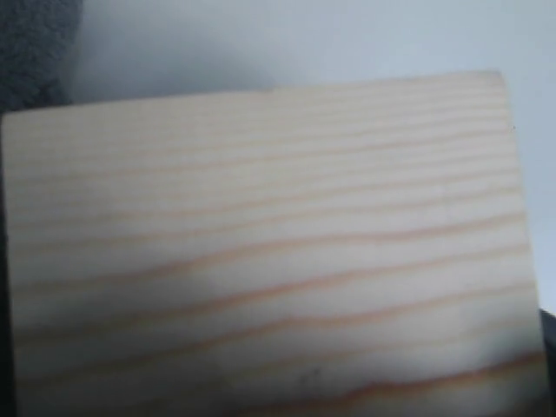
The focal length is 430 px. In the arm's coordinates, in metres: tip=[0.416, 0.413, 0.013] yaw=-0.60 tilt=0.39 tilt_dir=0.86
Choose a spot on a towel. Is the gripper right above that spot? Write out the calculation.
Towel: pixel (35, 43)
Where the gripper would land: (282, 311)
Gap right in the image: about -0.066 m
Gap up in the image: about 0.070 m
Image right, in the arm's axes = (cos(yaw), sin(yaw)) = (cos(-0.60), sin(-0.60)) = (0.825, -0.565)
Image up, in the arm's axes = (-sin(yaw), cos(yaw)) = (0.565, 0.825)
Move = gap right * image right + gap up * image up = -0.066 * (0.825, -0.565) + 0.070 * (0.565, 0.825) = (-0.015, 0.095) m
New position = tip + move = (0.416, 0.413) + (-0.015, 0.095) = (0.401, 0.508) m
Distance to move = sqrt((-0.015)^2 + 0.095^2) = 0.096 m
Lined up (within 0.02 m)? 0.096 >= 0.02, so no
